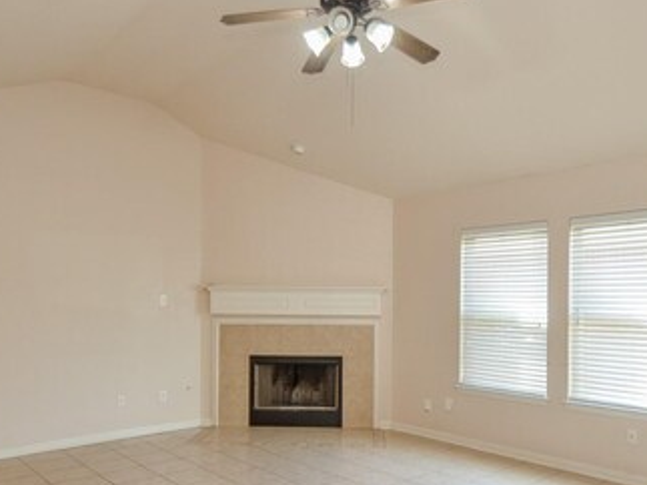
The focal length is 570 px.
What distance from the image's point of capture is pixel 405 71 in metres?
4.03

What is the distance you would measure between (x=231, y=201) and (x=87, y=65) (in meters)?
1.97

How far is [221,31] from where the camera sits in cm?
413

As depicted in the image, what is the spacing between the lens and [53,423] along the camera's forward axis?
17.6ft

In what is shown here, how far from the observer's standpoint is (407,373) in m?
5.97

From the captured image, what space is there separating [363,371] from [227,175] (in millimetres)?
2658

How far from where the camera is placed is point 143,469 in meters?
4.68

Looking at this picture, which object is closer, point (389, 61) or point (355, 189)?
point (389, 61)

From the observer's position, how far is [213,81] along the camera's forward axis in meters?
5.08

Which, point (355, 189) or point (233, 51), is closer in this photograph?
point (233, 51)

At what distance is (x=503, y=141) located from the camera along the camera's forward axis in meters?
4.54

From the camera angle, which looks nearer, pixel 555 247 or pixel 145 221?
pixel 555 247

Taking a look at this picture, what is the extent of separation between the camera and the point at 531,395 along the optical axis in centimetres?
485

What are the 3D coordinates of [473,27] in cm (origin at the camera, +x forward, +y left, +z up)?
(342, -90, 126)

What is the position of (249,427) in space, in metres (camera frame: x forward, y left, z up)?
(6.11, 0.79, -2.04)

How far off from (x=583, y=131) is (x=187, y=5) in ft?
9.43

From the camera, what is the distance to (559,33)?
10.7 feet

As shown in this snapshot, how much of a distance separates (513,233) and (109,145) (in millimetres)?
4067

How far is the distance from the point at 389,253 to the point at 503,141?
206cm

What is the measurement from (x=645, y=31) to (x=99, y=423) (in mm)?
5559

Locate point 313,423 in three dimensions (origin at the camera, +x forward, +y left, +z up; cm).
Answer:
(613, 10, -201)

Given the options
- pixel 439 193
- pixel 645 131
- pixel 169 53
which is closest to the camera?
pixel 645 131

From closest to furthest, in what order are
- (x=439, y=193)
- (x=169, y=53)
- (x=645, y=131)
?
1. (x=645, y=131)
2. (x=169, y=53)
3. (x=439, y=193)
